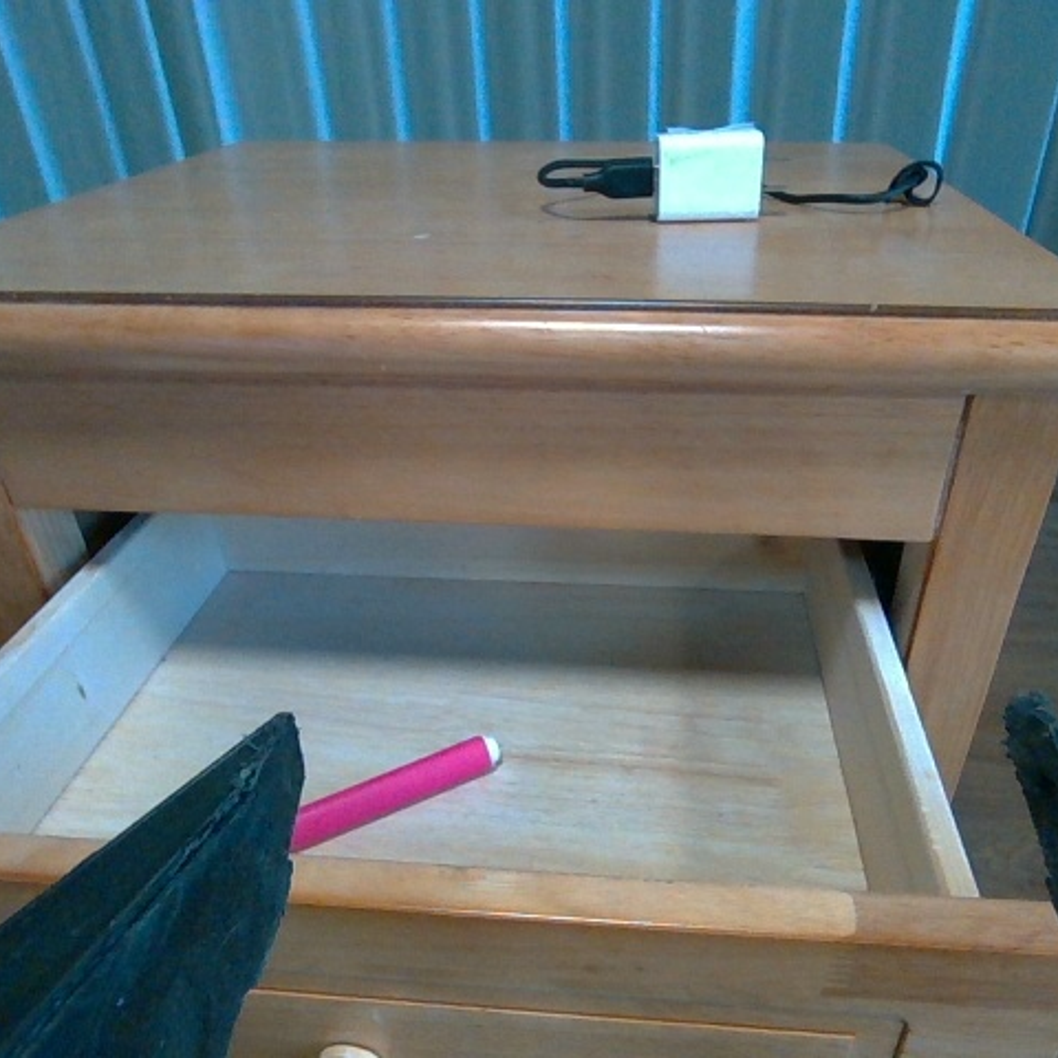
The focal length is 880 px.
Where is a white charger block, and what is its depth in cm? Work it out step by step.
Location: (708, 170)
Endpoints: (657, 174), (761, 174)
Apparent size = 761 - 657 = 104 px
Real size ≈ 4.7 cm
Depth = focal length × real size / apparent size = 880 × 4.7 / 104 = 39.8 cm
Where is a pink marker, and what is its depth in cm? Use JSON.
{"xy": [472, 759], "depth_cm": 38.5}
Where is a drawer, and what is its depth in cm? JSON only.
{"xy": [708, 843], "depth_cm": 36.1}
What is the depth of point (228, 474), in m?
0.35
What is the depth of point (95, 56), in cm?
119.1
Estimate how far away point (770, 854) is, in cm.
35.5
